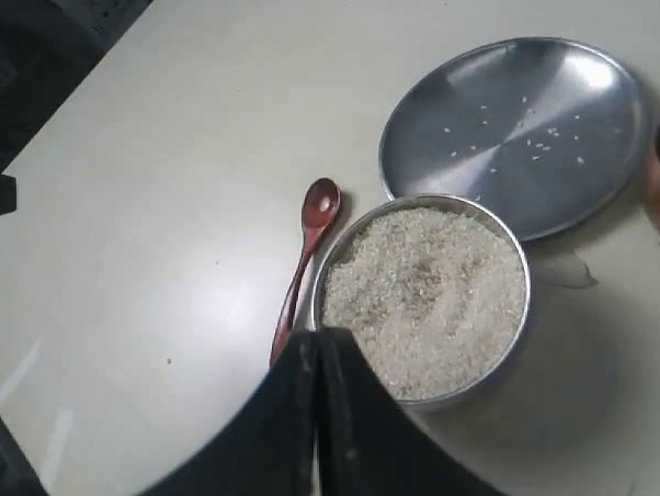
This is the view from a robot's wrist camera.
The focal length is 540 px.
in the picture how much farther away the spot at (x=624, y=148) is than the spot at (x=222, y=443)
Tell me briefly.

It's 11.9 inches farther away.

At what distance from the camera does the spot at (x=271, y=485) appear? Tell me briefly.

2.5 inches, roughly.

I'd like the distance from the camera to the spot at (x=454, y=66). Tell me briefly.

It's 18.9 inches away.

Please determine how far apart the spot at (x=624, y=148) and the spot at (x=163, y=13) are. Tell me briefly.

Around 29.8 inches, point to point.

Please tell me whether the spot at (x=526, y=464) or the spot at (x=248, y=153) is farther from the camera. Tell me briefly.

The spot at (x=248, y=153) sits farther back.

